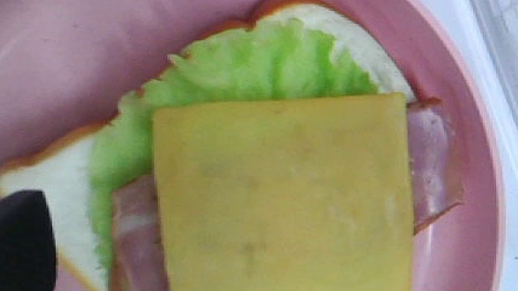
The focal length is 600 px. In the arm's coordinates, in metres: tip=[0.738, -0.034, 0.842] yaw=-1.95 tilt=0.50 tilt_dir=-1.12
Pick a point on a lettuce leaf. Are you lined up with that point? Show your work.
Lettuce leaf: pixel (269, 61)
Where the gripper would land: (214, 173)
Error right in the picture ≈ 0.021 m
Error up in the picture ≈ 0.034 m
Picture right, in the arm's axes = (cos(yaw), sin(yaw)) = (cos(-1.95), sin(-1.95)) = (-0.370, -0.929)
Picture up, in the arm's axes = (-sin(yaw), cos(yaw)) = (0.929, -0.370)
Move = error right · picture right + error up · picture up = 0.021 · (-0.370, -0.929) + 0.034 · (0.929, -0.370) = (0.024, -0.032) m
New position = tip + move = (0.738, -0.034) + (0.024, -0.032) = (0.762, -0.066) m
Distance to move = √(0.024² + (-0.032)²) = 0.040 m
Lined up (within 0.02 m)? 0.040 ≥ 0.02, so no
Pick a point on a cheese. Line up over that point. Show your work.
Cheese: pixel (286, 194)
Where the gripper would land: (214, 173)
Error right in the picture ≈ 0.022 m
Error up in the picture ≈ -0.007 m
Picture right, in the arm's axes = (cos(yaw), sin(yaw)) = (cos(-1.95), sin(-1.95)) = (-0.370, -0.929)
Picture up, in the arm's axes = (-sin(yaw), cos(yaw)) = (0.929, -0.370)
Move = error right · picture right + error up · picture up = 0.022 · (-0.370, -0.929) + (-0.007) · (0.929, -0.370) = (-0.015, -0.018) m
New position = tip + move = (0.738, -0.034) + (-0.015, -0.018) = (0.723, -0.052) m
Distance to move = √((-0.015)² + (-0.018)²) = 0.023 m
Lined up before the move (within 0.02 m)? 0.023 ≥ 0.02, so no
